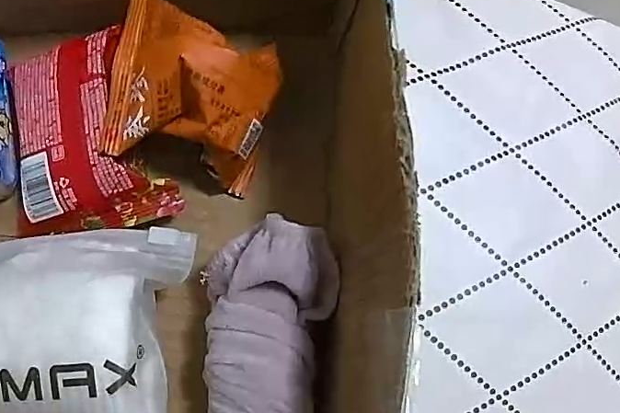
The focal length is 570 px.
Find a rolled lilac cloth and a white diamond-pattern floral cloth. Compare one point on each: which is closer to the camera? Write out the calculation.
Rolled lilac cloth: pixel (268, 348), depth ≈ 21.5 cm
White diamond-pattern floral cloth: pixel (594, 292), depth ≈ 26.3 cm
Compare the depths: 21.5 < 26.3
Answer: rolled lilac cloth
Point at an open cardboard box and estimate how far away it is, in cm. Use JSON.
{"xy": [364, 90], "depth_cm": 20.3}
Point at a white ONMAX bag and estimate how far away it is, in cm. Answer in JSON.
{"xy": [61, 357], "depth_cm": 19.7}
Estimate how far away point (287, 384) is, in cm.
21.3
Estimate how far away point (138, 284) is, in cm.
21.1
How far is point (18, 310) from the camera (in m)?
0.205
